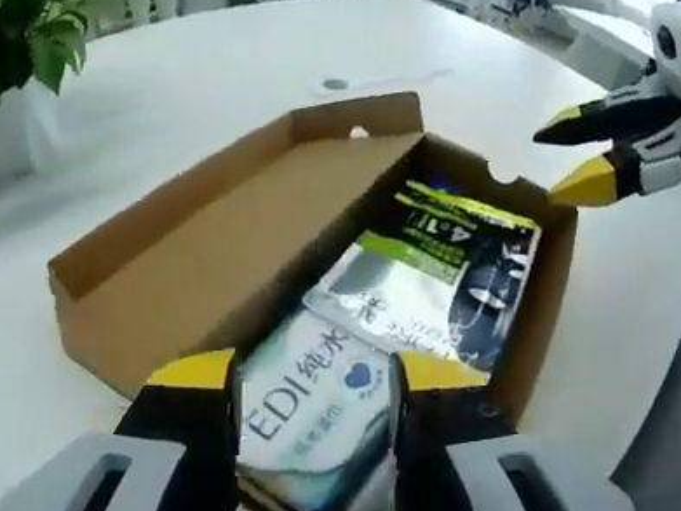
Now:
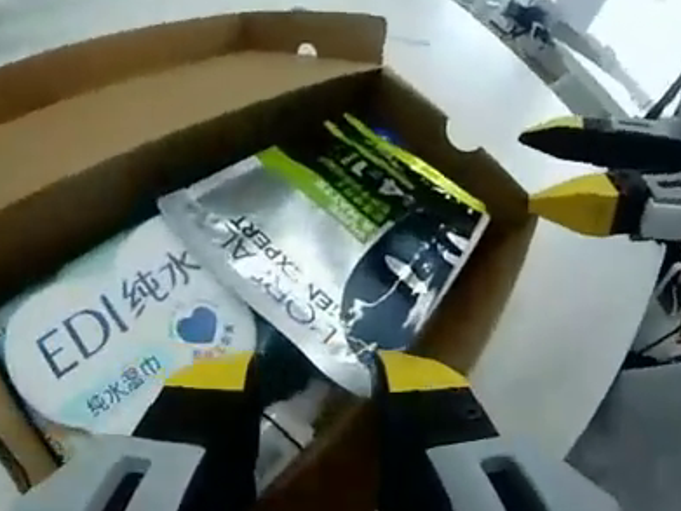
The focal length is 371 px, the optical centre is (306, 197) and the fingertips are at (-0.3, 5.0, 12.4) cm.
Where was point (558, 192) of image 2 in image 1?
[568, 183]
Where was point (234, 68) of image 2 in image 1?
[309, 169]
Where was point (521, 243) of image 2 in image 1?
[568, 241]
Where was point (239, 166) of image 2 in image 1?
[348, 254]
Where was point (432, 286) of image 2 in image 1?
[508, 301]
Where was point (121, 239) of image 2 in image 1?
[284, 335]
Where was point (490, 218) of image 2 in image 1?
[541, 231]
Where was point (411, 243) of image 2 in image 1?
[485, 272]
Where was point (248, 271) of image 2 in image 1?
[380, 329]
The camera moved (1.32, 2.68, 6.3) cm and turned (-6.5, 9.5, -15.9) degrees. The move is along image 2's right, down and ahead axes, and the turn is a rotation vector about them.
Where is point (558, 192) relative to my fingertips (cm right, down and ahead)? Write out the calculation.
Match in image 1: (568, 183)
Lens distortion: too large to triangulate
Depth by eye ~ 15.3 cm
Right of the camera ~ 12.5 cm
Down from the camera ~ -0.2 cm
From the fingertips = (right, down, depth) - fingertips = (12.5, -0.2, 15.3) - (-0.3, 5.0, 12.4) = (12.8, -5.2, 2.9) cm
Between the fingers? no
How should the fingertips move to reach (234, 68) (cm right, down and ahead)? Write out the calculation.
Match in image 1: (309, 169)
Lens distortion: too large to triangulate
Depth by eye ~ 25.7 cm
Right of the camera ~ -5.3 cm
Down from the camera ~ -9.4 cm
From the fingertips = (right, down, depth) - fingertips = (-5.3, -9.4, 25.7) - (-0.3, 5.0, 12.4) = (-5.0, -14.4, 13.3) cm
Between the fingers? no
